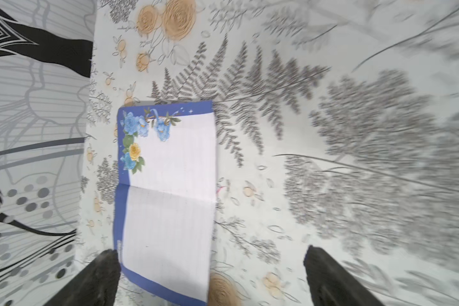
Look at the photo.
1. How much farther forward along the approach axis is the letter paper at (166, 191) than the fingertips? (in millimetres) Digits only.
110
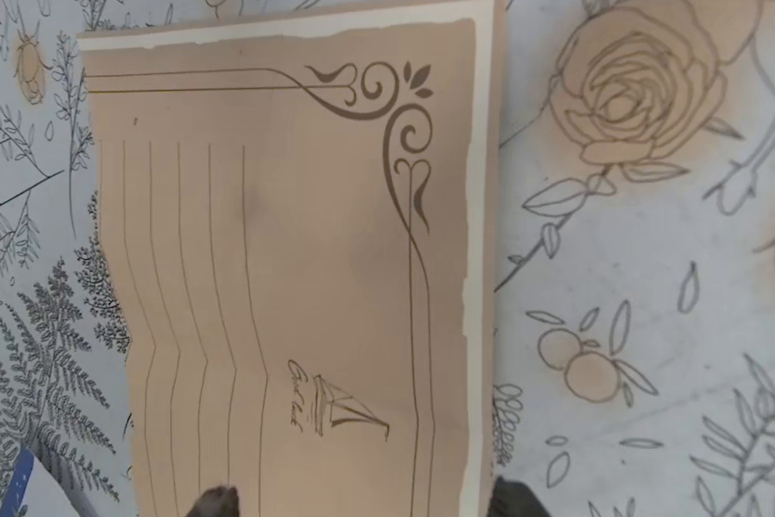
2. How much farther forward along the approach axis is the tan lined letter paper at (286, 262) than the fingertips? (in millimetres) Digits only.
56
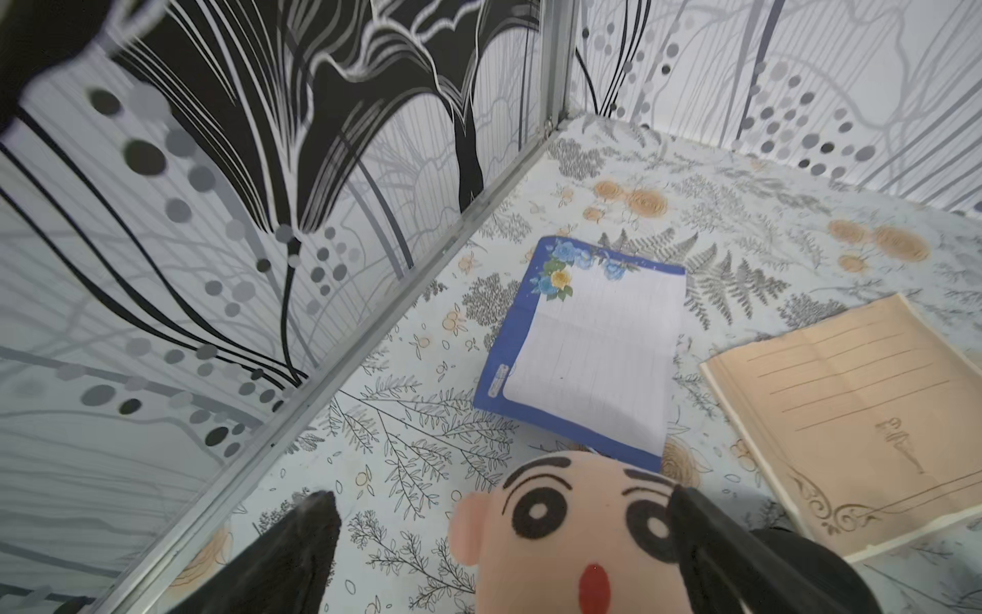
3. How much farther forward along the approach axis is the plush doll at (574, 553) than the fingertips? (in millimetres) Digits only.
14
